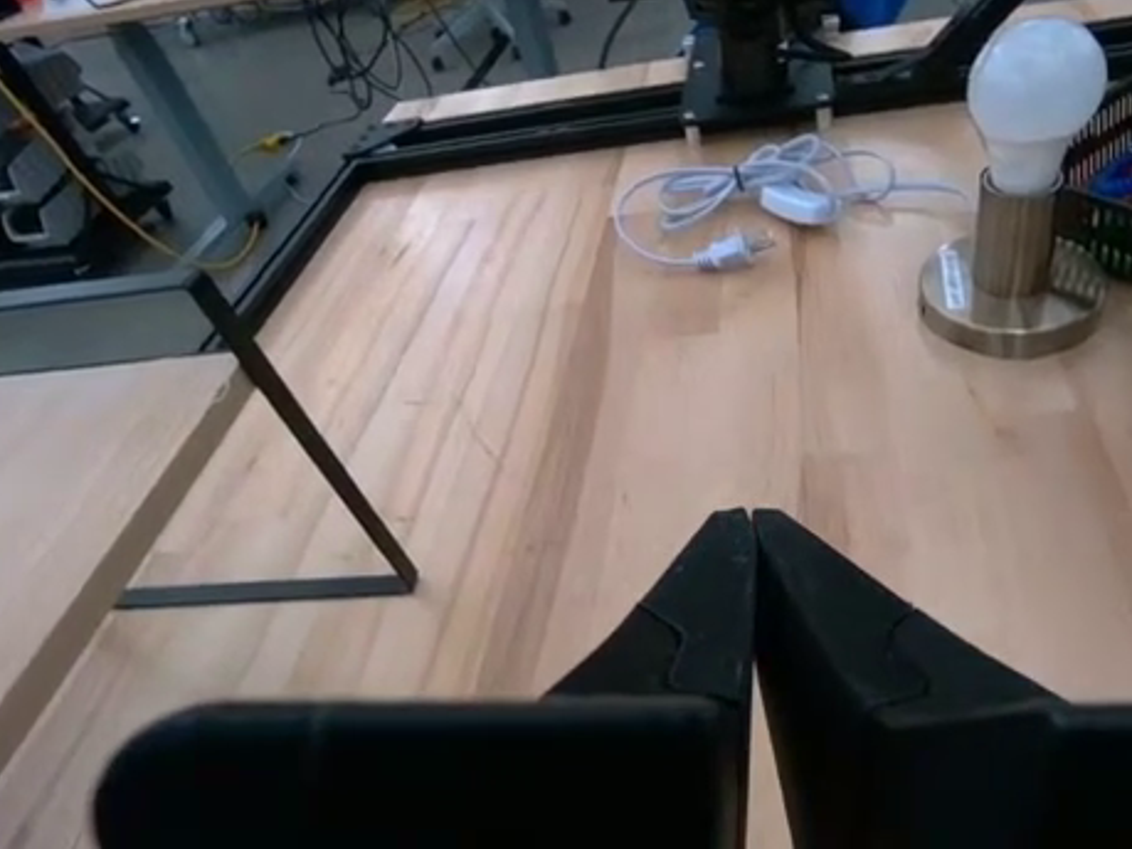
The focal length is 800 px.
Suppose the right side of the image were blacked out. Would the white bulb be hidden?
(A) yes
(B) no
A
To slide the white bulb toward the centre of the photo, which side of it should you push on, right or left?
(A) left
(B) right
B
